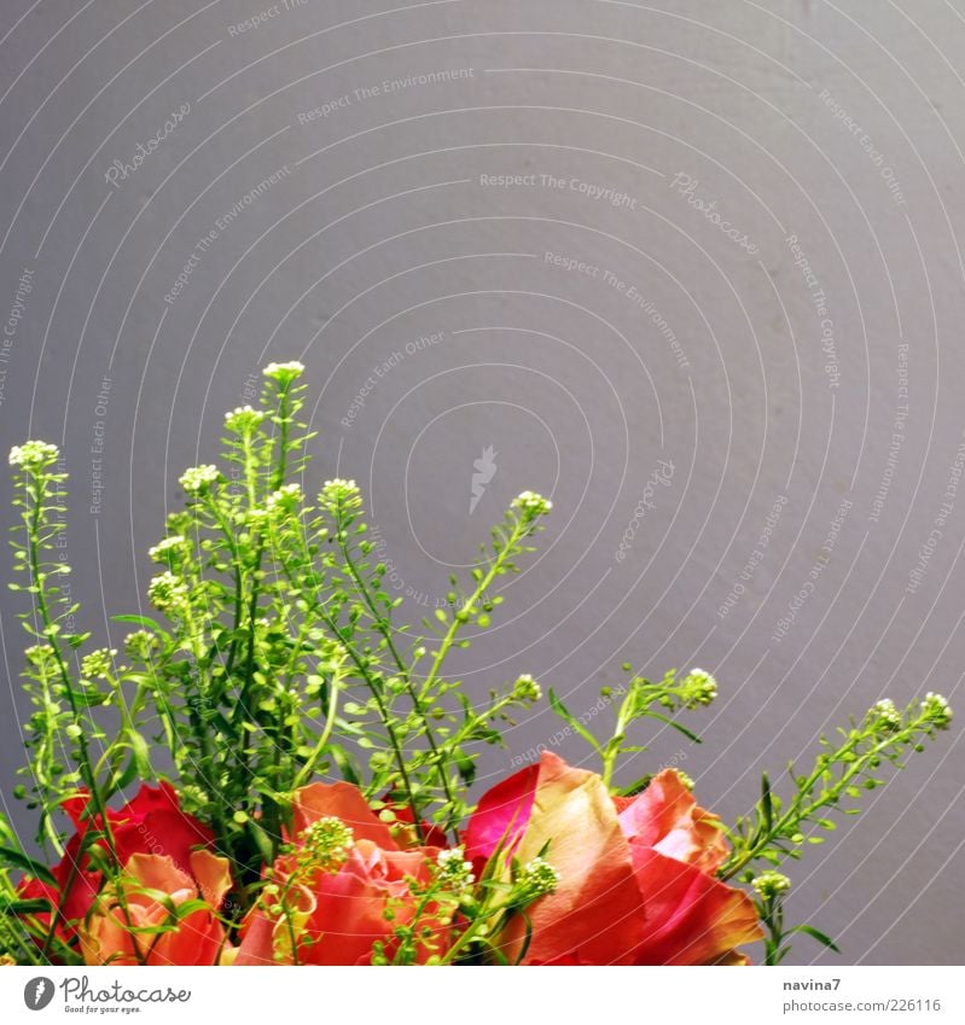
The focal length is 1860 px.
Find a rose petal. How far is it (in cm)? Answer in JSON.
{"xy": [689, 913], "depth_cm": 36.9}
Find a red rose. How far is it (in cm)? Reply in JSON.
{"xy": [615, 871], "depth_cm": 36.6}
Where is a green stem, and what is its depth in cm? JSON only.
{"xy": [67, 679], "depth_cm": 38.5}
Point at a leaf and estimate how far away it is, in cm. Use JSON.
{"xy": [573, 721], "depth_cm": 40.1}
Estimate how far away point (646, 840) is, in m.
0.376
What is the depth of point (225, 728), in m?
0.392
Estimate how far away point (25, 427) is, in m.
0.600
